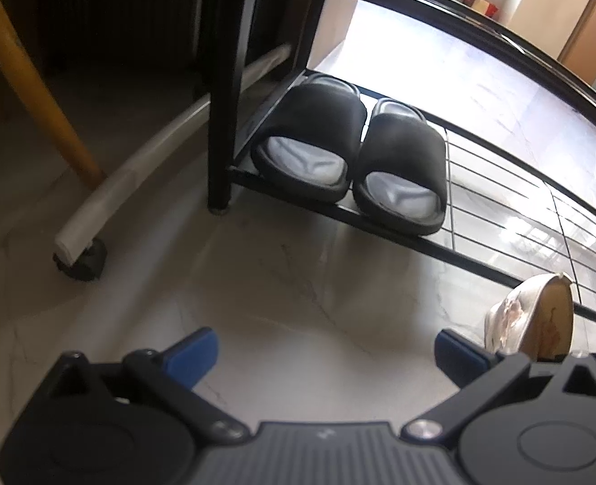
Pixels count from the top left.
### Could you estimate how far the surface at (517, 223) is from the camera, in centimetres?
Roughly 47.1cm.

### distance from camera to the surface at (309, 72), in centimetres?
Roughly 49.3cm.

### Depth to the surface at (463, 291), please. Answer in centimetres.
Roughly 35.9cm.

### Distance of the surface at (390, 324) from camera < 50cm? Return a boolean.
True

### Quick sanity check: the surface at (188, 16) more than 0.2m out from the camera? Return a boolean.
True

